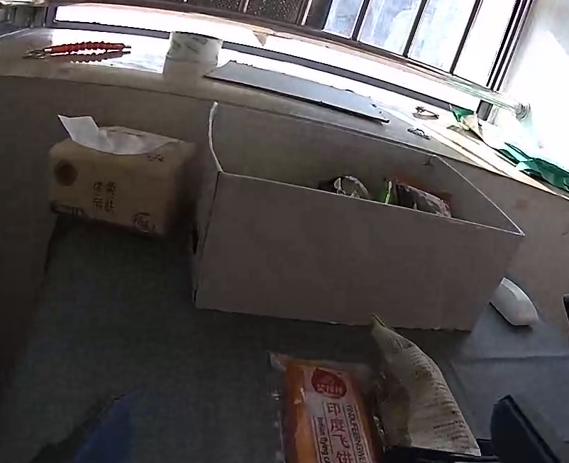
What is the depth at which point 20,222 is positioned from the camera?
0.523m

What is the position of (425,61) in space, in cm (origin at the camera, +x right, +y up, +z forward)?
(32.6, 41.0, 94.5)

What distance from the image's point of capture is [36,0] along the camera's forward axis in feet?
2.344

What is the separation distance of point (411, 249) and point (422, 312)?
0.078 metres

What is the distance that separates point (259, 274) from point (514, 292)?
12.52 inches

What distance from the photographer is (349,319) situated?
0.380 metres

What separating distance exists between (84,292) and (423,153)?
0.423 m

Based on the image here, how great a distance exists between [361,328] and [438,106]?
0.939 m

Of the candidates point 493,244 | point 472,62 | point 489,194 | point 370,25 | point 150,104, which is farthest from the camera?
point 472,62

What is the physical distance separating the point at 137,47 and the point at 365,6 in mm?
481

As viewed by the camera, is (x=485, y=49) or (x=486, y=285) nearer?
(x=486, y=285)

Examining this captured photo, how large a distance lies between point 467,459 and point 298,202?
0.205 m

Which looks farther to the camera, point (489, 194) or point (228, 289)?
point (489, 194)

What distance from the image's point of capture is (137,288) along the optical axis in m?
0.352

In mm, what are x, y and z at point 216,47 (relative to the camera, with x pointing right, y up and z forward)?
(-123, 327, 724)

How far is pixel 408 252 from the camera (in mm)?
350

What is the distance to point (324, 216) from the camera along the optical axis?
323 millimetres

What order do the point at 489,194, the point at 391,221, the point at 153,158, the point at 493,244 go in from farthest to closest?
the point at 489,194 > the point at 153,158 > the point at 493,244 > the point at 391,221

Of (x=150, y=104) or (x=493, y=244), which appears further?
(x=150, y=104)

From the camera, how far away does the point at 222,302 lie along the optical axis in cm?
35.2

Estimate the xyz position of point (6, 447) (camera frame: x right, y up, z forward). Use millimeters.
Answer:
(-166, -120, 194)

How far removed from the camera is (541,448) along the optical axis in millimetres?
72

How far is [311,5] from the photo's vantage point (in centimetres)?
86.4
